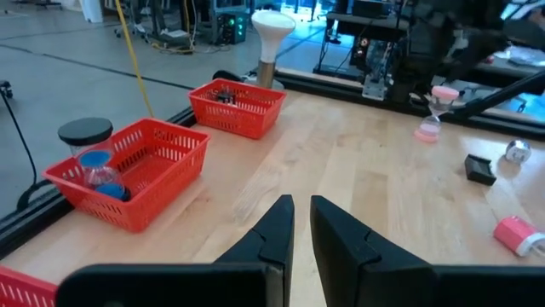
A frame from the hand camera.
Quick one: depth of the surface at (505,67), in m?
approx. 0.839 metres
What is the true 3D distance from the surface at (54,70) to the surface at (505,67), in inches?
approx. 147.0 inches
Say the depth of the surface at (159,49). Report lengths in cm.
approx. 390.4 centimetres
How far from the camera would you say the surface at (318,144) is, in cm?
approx. 48.6 centimetres
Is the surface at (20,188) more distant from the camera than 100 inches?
no
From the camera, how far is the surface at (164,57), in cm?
approx. 362.9 centimetres
